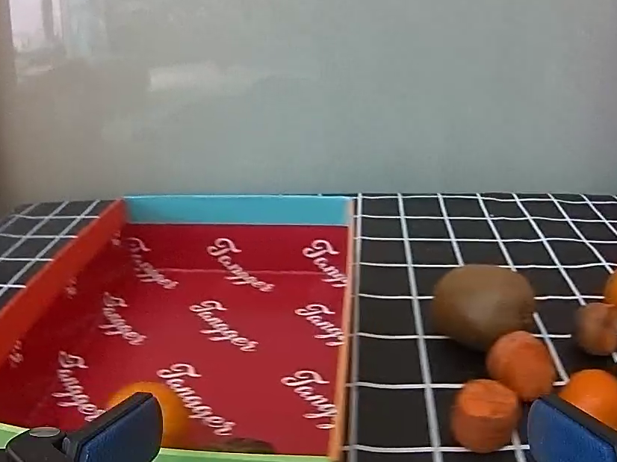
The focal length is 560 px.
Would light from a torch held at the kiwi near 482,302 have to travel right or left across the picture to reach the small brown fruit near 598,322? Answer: right
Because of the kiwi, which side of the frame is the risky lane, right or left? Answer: right
